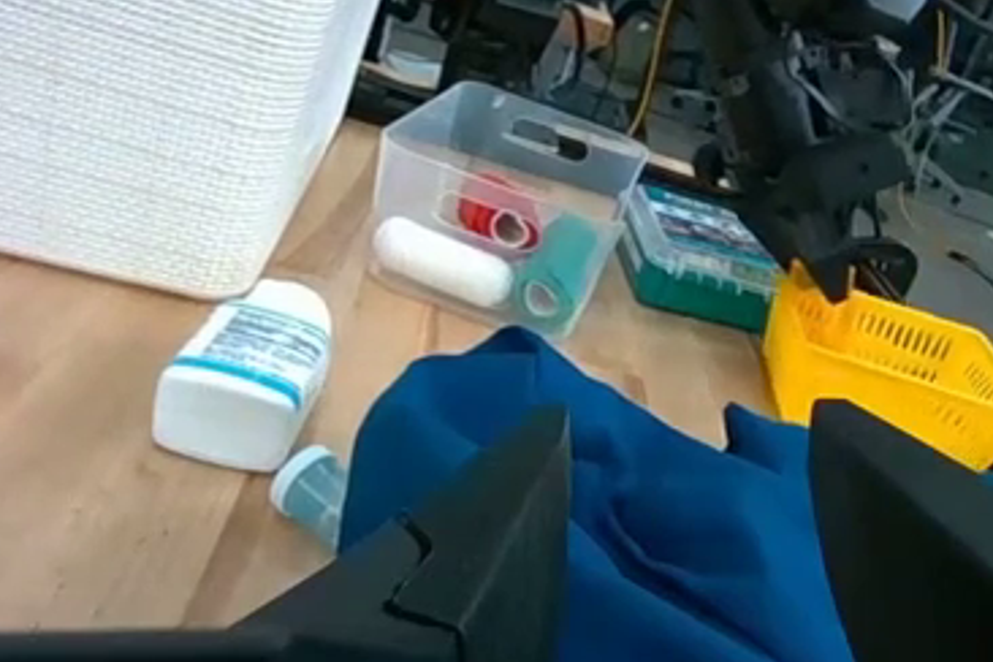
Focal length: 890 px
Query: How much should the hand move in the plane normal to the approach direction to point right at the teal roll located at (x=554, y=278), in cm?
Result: left 5 cm / down 10 cm
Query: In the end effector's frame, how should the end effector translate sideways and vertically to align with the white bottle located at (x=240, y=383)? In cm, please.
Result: left 15 cm / down 8 cm
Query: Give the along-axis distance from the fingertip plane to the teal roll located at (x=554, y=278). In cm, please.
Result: 36 cm
